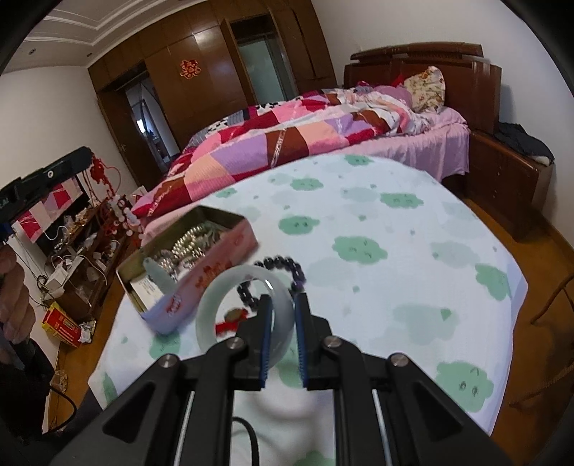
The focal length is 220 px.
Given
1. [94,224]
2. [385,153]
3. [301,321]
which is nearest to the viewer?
[301,321]

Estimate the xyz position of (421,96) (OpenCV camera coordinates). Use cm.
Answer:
(91.7, -96.6, 95.8)

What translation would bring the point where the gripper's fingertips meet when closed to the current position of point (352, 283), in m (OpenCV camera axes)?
(0.078, 0.006, 0.098)

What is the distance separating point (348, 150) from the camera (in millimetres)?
889

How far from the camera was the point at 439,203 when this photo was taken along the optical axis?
0.863ft

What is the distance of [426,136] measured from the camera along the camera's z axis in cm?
85.5

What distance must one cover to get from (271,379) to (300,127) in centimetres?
103.3

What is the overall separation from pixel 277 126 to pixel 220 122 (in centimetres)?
111.9

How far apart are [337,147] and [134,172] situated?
328.6cm

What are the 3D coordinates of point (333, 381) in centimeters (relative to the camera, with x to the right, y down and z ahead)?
(1.9, 4.8, 6.5)

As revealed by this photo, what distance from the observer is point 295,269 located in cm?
26.1

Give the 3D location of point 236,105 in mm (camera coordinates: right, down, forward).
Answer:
(-633, -2035, 2707)

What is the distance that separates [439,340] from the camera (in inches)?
5.60

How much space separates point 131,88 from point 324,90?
356.5cm

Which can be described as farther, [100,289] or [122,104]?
[122,104]

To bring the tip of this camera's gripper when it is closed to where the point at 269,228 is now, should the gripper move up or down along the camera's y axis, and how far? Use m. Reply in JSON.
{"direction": "up", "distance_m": 0.062}

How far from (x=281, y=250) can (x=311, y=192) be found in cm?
14.3

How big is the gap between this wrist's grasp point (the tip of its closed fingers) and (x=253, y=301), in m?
0.119

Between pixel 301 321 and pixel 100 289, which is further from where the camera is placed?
pixel 100 289

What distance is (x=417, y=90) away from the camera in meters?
0.982

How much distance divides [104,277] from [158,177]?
2713 millimetres

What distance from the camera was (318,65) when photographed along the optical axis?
245.4cm

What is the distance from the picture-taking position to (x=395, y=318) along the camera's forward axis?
0.591 ft

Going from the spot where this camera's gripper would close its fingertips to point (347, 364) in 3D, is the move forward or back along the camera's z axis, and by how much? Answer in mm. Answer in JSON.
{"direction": "back", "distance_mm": 64}

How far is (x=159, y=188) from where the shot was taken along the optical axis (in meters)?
0.963

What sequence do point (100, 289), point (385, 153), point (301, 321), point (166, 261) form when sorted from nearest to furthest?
point (301, 321) < point (166, 261) < point (385, 153) < point (100, 289)

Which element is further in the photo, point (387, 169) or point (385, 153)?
point (385, 153)
